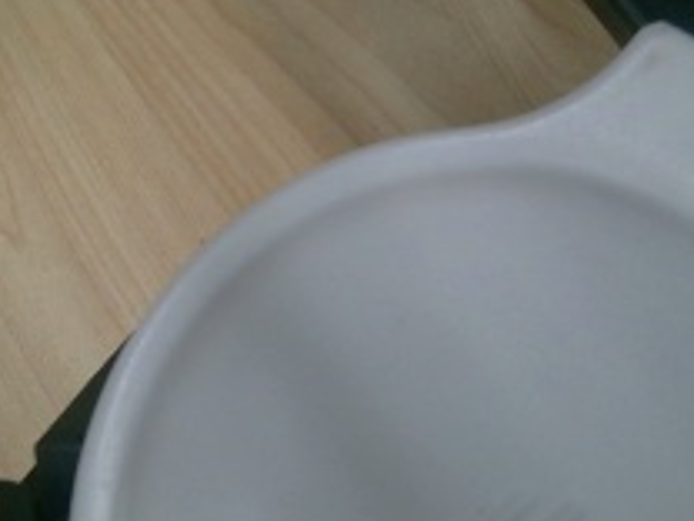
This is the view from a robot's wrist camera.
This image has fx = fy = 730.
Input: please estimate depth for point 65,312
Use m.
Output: 0.183
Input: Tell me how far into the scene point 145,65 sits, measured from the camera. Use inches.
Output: 7.9
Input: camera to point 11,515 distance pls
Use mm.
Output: 69
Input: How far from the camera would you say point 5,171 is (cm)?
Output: 19.2
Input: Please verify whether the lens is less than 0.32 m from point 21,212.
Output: yep
